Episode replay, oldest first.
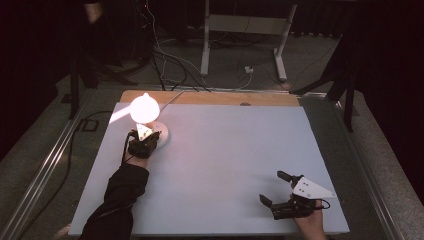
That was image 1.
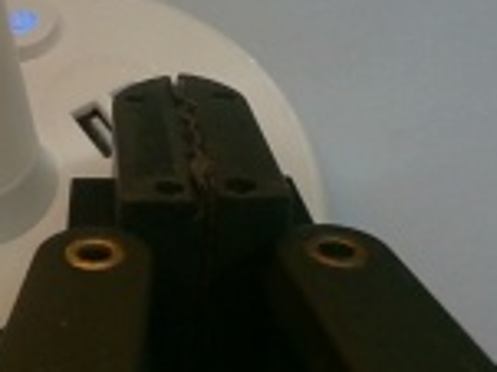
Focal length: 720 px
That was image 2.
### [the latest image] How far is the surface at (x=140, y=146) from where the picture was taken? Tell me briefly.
It's roughly 9.0 cm from the lens.

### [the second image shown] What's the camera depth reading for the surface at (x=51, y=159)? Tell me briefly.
Depth: 12.2 cm.

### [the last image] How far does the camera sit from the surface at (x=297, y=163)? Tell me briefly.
The camera is 11.5 cm from the surface at (x=297, y=163).

